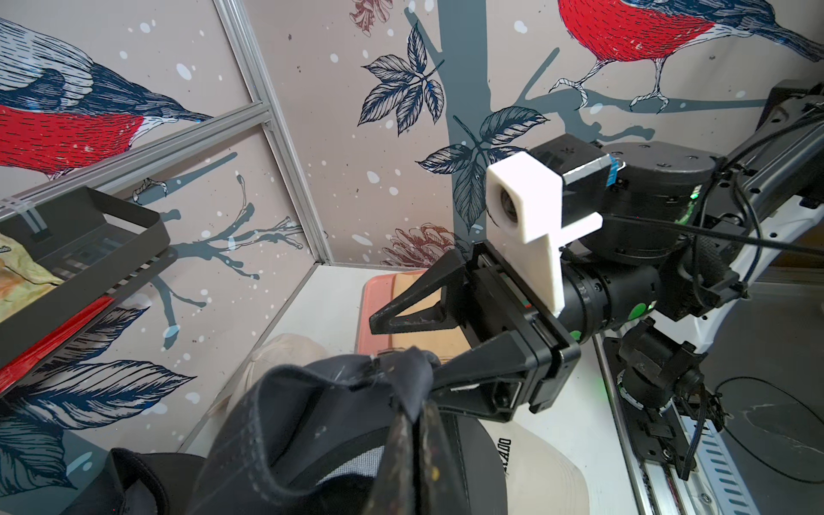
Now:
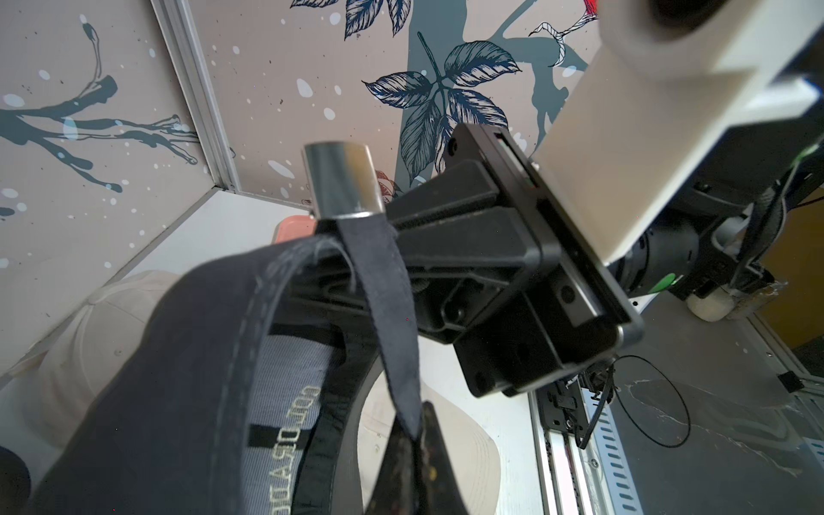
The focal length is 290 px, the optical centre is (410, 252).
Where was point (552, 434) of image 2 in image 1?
[649, 465]
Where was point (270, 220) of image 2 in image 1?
[358, 283]
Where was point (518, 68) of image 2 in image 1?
[545, 119]
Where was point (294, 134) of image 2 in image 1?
[369, 212]
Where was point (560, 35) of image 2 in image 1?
[578, 83]
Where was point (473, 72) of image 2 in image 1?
[505, 132]
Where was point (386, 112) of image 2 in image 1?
[437, 180]
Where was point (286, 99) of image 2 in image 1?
[360, 188]
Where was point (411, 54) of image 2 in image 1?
[451, 132]
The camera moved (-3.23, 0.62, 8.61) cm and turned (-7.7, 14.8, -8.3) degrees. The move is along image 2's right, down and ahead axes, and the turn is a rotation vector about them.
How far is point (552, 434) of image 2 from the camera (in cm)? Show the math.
Same point in image 1: (649, 465)
Lens distortion: small, but non-square pixels can throw off triangulation
Depth by eye ≈ 42.7 cm
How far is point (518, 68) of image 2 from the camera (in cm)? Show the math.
Same point in image 1: (545, 119)
Lens distortion: small, but non-square pixels can throw off triangulation
Depth by eye ≈ 50.6 cm
